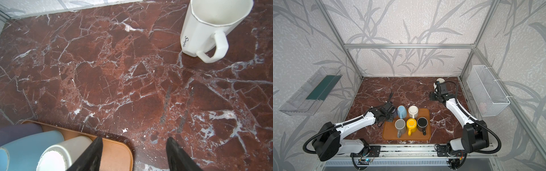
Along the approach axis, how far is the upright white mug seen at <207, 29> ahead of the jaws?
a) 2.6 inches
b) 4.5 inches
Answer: b
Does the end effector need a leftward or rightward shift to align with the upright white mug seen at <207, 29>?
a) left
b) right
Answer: b
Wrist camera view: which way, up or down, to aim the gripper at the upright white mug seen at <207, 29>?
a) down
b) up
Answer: b
